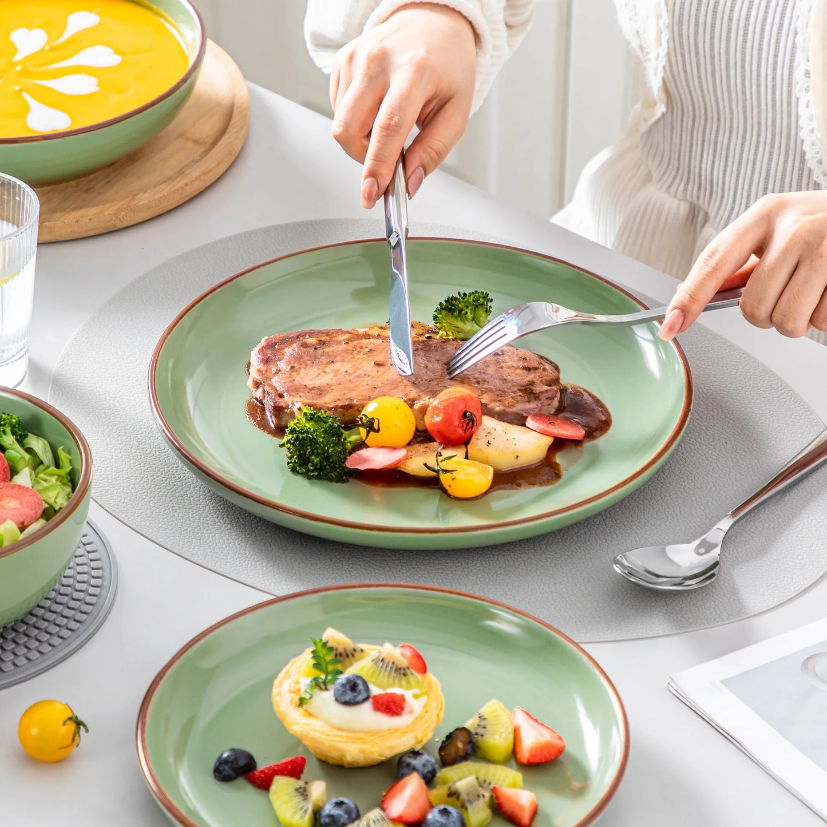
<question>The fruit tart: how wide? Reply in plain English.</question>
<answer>The fruit tart: about 6.5 cm.</answer>
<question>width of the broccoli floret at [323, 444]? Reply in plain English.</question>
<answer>roughly 3.5 cm</answer>
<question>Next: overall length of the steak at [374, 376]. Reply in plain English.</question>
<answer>It's about 15.7 cm long.</answer>
